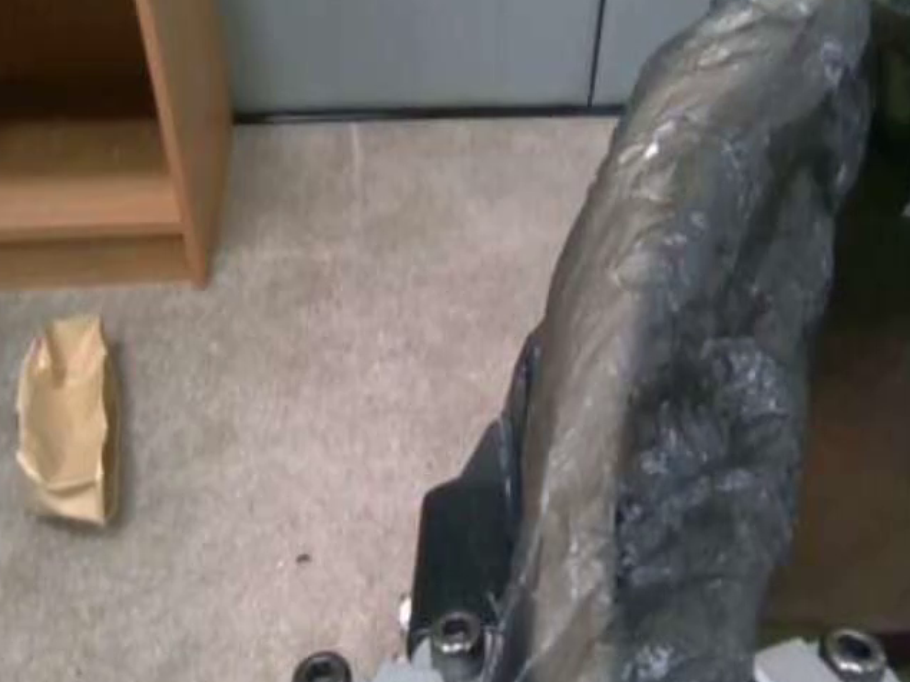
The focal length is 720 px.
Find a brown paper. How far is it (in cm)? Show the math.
Pixel: (66, 391)
Edges: (67, 318), (67, 517)
Size in the image = 517 - 318 = 199 px
Real size ≈ 19.0 cm
Distance from the camera = focal length * real size / size in the image = 720 * 19.0 / 199 = 68.7 cm
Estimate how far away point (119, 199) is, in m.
0.865
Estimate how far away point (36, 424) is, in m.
0.681
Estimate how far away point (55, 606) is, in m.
0.629
